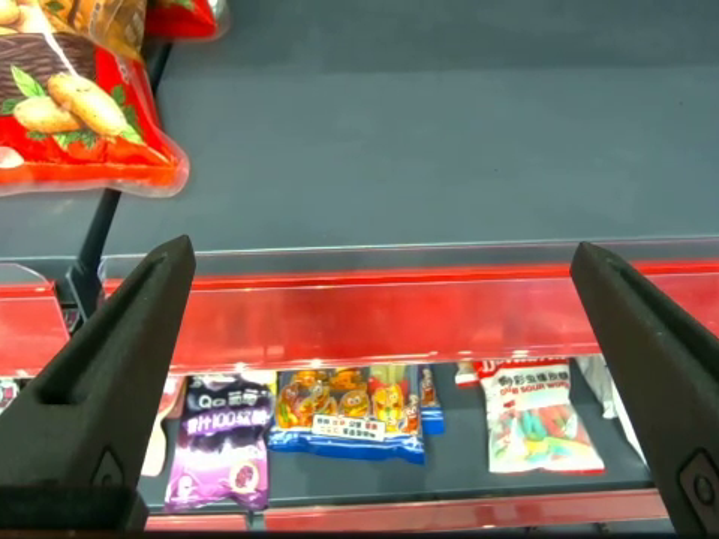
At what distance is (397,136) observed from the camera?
22.9 cm

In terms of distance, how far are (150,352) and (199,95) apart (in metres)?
0.19

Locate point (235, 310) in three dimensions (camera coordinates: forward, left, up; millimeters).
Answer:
(181, 46, -15)

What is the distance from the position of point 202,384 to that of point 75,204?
43.7cm

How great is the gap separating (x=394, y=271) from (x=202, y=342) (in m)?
0.08

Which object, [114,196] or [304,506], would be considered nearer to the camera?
[114,196]

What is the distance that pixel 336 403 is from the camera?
1.821ft

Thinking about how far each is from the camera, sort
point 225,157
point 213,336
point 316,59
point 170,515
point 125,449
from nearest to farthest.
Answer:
1. point 125,449
2. point 213,336
3. point 225,157
4. point 316,59
5. point 170,515

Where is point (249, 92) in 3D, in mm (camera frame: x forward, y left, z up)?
(250, 57, 91)

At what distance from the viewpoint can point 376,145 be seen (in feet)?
0.74

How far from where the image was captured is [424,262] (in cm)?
18.6

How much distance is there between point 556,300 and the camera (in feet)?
0.61

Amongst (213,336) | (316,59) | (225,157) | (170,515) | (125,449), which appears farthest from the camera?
(170,515)

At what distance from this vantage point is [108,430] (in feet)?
0.25

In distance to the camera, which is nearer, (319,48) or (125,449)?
(125,449)

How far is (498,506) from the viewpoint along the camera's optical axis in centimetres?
52.1

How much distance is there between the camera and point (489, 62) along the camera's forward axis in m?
0.27

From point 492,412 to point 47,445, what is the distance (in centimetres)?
53.5

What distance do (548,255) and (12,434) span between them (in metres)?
0.17

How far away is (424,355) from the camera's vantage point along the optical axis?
19.6cm

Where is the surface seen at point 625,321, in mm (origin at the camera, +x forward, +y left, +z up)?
(106, -58, -11)

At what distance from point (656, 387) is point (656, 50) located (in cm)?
25.9

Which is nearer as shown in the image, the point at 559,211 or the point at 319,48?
the point at 559,211
